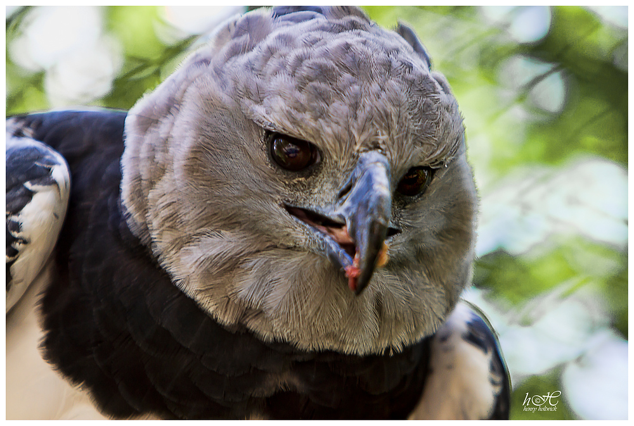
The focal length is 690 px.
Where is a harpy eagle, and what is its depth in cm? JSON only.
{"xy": [253, 238], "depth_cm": 28.1}
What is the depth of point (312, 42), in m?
0.276
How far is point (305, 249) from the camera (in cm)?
27.6
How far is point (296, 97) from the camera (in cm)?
26.1
